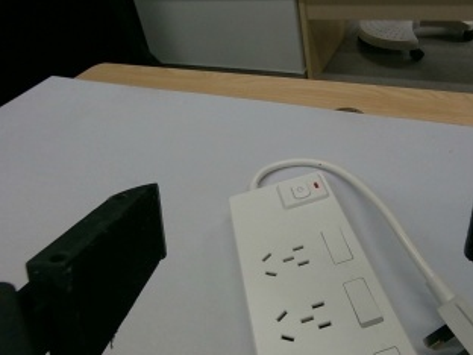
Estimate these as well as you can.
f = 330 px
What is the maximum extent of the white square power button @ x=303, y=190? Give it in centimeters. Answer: 3.8 cm.
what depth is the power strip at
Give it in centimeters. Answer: 20.0 cm.
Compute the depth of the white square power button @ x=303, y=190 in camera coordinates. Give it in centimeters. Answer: 27.1 cm.
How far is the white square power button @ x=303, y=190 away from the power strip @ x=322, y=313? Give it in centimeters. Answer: 10.1 cm.
